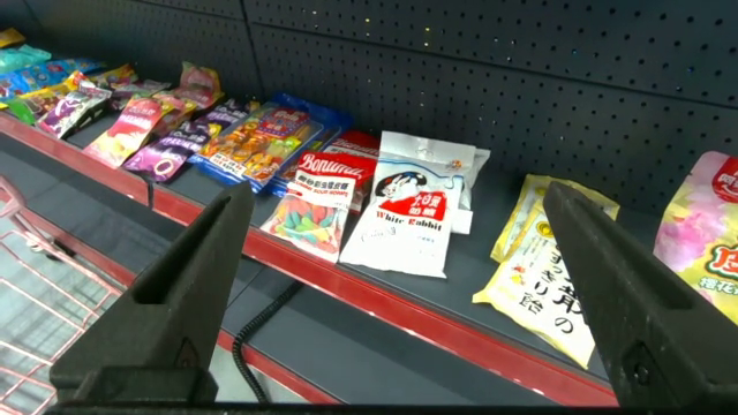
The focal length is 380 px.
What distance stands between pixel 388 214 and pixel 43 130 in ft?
2.421

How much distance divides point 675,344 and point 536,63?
0.509 meters

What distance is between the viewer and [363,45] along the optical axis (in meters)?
0.602

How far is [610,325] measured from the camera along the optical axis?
0.091m

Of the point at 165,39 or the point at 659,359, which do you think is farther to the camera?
the point at 165,39

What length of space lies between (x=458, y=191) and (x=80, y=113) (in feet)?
2.485

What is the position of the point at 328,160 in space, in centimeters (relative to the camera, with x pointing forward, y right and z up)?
(57.7, -6.2, 7.5)

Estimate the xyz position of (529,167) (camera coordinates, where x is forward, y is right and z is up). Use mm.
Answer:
(607, 259, 68)

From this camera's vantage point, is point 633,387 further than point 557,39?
No

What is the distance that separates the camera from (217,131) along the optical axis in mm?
696

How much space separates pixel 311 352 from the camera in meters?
0.827

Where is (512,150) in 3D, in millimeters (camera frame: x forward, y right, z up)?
(601, 229, 95)

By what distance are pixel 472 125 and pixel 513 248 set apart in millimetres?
226

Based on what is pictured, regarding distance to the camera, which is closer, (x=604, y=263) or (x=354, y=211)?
(x=604, y=263)

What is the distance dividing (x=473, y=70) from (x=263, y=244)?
0.394 meters

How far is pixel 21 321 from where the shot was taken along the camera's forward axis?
102.8 centimetres

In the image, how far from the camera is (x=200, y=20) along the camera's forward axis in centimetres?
74.1

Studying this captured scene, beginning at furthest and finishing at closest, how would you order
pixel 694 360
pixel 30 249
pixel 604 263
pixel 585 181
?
1. pixel 30 249
2. pixel 585 181
3. pixel 604 263
4. pixel 694 360

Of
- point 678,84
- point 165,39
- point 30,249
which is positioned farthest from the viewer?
point 30,249

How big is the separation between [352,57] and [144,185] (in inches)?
16.19

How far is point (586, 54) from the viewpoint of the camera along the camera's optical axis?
0.464 meters

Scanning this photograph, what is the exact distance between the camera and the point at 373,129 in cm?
70.9

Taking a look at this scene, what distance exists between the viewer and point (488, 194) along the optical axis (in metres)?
0.581
